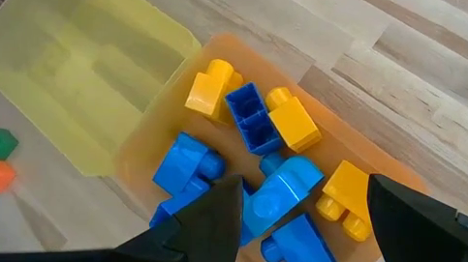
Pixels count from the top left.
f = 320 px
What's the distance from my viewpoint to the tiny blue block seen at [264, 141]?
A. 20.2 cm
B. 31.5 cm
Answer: B.
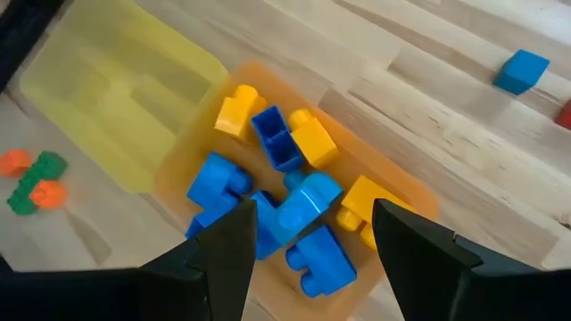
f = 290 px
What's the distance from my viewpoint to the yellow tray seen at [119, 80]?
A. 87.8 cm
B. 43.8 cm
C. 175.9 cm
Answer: B.
